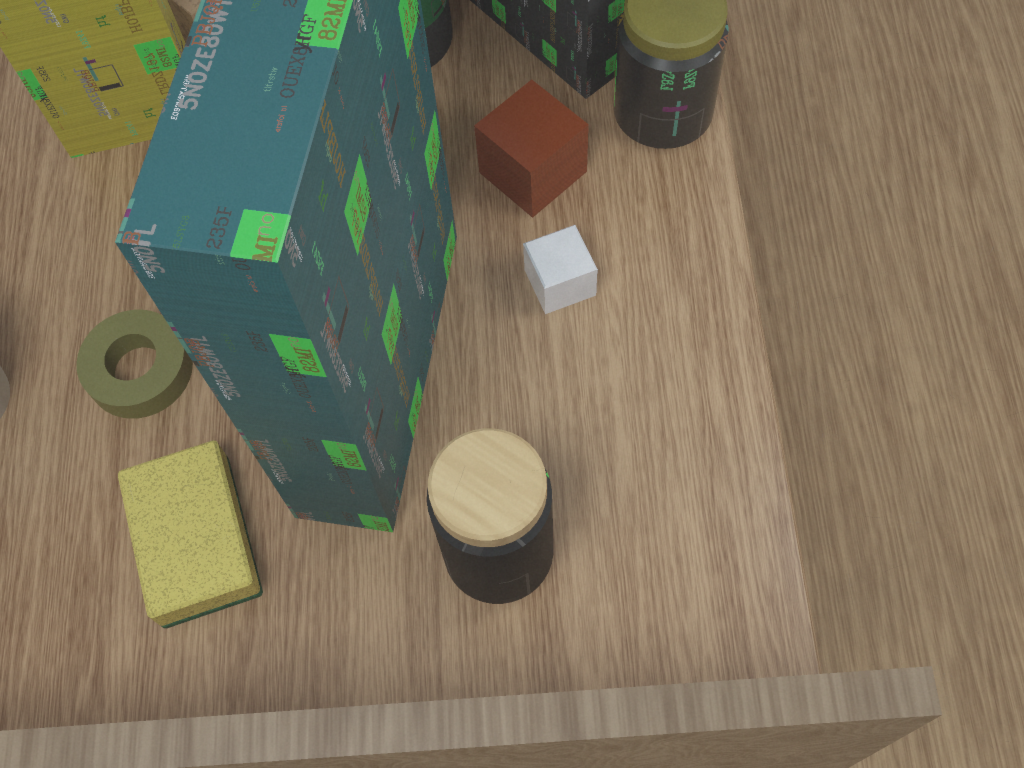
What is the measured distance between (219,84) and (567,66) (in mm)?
404

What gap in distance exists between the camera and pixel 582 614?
2.170 feet

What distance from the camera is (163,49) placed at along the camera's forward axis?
742mm

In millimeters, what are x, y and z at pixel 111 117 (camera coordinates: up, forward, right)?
(178, 783, -268)

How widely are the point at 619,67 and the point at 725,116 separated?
9.7cm

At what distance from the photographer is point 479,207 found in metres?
0.779

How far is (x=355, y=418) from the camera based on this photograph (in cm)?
55.4

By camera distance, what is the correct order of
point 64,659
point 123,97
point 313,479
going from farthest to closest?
1. point 123,97
2. point 64,659
3. point 313,479

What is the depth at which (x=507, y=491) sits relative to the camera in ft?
1.864

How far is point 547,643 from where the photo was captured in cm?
65.5

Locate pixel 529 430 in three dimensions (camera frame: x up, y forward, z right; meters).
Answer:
(-0.028, 0.710, 0.011)

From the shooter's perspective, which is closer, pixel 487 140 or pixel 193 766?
pixel 193 766

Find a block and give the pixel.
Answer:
(560,269)

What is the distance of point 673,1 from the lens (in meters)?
0.713

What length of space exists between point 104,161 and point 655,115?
0.377 metres

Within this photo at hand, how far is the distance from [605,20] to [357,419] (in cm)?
34.7

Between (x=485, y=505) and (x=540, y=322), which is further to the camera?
(x=540, y=322)

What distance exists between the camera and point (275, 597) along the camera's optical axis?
2.207 ft
